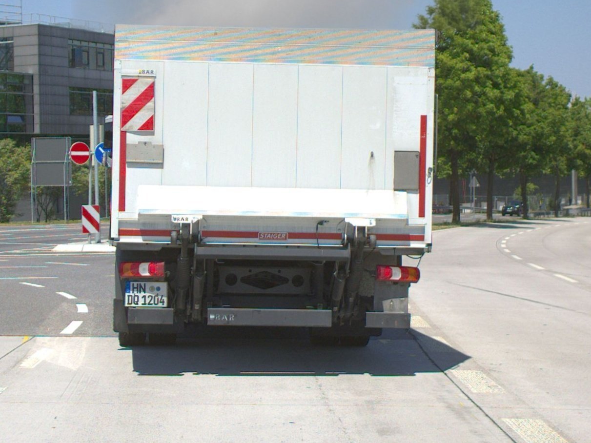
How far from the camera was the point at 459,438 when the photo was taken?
33.9 feet

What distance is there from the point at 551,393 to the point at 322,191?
7.56ft

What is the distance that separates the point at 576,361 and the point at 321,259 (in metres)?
3.59

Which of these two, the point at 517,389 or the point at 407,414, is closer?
the point at 407,414

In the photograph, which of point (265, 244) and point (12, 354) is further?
point (12, 354)

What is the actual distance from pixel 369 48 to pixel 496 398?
2788 millimetres

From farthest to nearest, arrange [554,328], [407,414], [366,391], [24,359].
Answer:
[554,328]
[24,359]
[366,391]
[407,414]

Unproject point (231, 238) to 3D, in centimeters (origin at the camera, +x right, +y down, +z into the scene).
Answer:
(-49, 13, 1269)

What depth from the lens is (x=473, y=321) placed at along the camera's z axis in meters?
19.6

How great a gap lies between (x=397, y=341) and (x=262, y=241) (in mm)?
2912

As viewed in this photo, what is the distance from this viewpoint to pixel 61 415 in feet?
36.3

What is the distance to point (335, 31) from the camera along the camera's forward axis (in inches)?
502

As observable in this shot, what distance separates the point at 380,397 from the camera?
12.3 metres

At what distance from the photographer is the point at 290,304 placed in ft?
43.7

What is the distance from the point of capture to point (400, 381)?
13.3m

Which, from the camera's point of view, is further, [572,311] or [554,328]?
[572,311]

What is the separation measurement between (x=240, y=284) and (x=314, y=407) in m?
1.99

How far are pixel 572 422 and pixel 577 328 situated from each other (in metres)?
8.03

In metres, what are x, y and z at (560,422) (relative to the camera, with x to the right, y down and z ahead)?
(1.75, 1.32, 11.15)

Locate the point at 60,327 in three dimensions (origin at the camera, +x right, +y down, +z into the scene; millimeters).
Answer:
(-2506, 1125, 17786)

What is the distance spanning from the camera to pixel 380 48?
12.8 meters

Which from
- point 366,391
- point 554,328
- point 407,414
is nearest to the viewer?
point 407,414

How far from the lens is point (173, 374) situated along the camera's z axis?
13.5 metres
